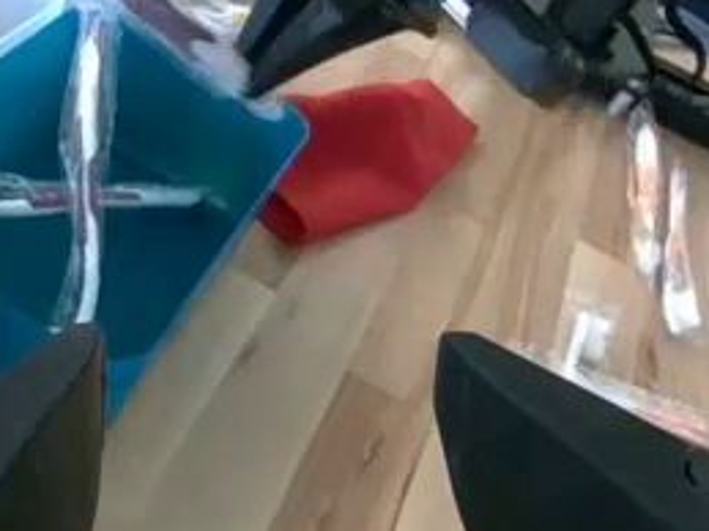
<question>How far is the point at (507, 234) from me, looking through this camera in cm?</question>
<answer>52.9</answer>
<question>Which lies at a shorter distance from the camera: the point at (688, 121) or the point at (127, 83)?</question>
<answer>point at (127, 83)</answer>
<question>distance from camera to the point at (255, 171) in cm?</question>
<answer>41.9</answer>
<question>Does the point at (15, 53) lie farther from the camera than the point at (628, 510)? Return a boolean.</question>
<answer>True</answer>
